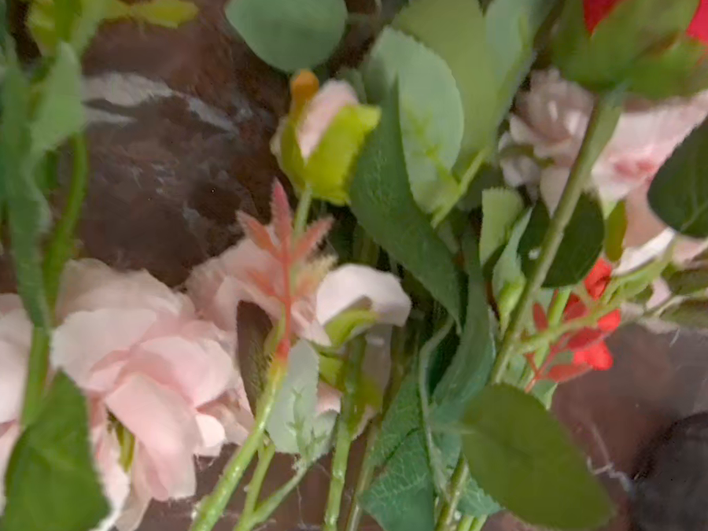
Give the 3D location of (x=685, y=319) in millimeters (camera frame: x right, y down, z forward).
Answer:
(137, 23, 269)

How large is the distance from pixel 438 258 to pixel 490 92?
47 millimetres

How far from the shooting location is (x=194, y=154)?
0.611 ft

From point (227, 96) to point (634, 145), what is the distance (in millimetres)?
129

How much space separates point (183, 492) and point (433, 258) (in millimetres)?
92

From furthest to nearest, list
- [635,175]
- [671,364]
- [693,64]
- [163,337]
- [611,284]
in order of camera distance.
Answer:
1. [671,364]
2. [611,284]
3. [635,175]
4. [693,64]
5. [163,337]

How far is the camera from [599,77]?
0.167 meters

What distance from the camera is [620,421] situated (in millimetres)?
316

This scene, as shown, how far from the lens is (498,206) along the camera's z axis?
181 millimetres

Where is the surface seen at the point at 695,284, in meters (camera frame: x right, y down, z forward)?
(0.135, 0.008, 0.258)

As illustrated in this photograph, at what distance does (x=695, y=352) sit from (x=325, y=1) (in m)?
0.299

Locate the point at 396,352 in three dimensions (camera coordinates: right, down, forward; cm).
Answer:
(1.1, 2.6, 17.4)

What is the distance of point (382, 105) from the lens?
149 mm

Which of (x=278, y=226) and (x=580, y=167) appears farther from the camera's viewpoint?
(x=580, y=167)

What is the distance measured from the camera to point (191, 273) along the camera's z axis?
0.598 feet

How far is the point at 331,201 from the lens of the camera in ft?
0.502

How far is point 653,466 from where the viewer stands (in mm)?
316

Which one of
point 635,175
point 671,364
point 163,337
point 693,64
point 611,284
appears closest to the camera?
point 163,337

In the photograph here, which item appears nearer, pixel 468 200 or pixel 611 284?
pixel 468 200

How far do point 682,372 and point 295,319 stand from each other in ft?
0.942

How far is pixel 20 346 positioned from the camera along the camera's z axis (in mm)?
120

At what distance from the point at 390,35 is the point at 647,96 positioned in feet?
0.230

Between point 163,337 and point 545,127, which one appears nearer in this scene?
point 163,337
